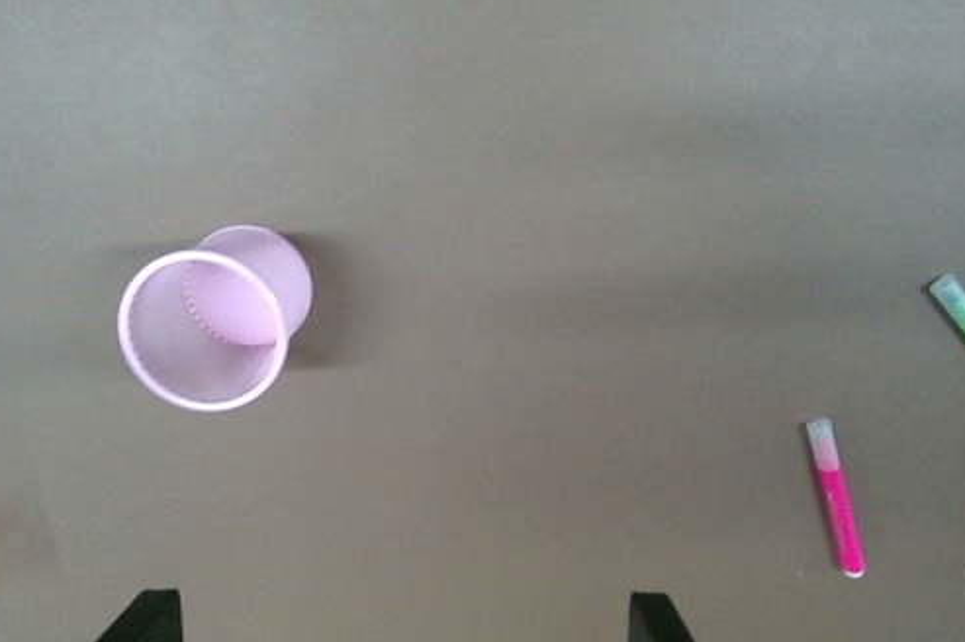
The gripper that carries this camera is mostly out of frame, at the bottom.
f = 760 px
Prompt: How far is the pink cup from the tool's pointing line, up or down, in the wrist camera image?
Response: up by 4.9 cm

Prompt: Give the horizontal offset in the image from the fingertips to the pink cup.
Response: left by 15.1 cm

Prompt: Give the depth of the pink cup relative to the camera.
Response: 49.6 cm

